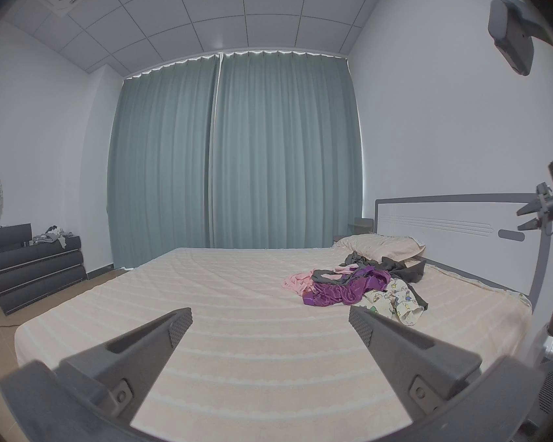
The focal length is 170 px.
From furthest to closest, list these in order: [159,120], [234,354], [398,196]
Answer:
[159,120] > [398,196] > [234,354]

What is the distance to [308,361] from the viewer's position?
0.327 metres

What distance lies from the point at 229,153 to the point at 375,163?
62.33 inches

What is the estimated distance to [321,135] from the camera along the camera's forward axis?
1.817m

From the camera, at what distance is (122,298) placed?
511 mm

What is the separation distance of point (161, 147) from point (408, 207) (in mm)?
2623

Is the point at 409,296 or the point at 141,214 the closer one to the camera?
the point at 409,296

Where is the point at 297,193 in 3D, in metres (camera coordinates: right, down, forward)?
(0.230, -0.308, 1.851)

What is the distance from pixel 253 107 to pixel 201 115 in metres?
0.628

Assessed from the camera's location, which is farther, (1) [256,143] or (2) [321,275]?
(1) [256,143]

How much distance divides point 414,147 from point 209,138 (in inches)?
77.87

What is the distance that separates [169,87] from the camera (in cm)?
165.2

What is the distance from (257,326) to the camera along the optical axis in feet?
1.530

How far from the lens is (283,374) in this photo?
290mm

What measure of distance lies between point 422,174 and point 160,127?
107.42 inches

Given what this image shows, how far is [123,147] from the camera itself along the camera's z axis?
1.671 meters

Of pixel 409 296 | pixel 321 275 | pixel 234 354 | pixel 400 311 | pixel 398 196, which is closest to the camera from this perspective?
pixel 234 354

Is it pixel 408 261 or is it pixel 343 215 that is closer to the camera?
pixel 408 261

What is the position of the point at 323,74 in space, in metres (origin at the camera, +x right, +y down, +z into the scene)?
(0.630, -1.901, 1.754)

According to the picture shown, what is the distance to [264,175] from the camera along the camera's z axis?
1.814 meters

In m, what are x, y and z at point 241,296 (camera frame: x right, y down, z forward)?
(-0.144, 0.311, 0.650)

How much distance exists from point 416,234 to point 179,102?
281.6 cm

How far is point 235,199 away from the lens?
1815 millimetres
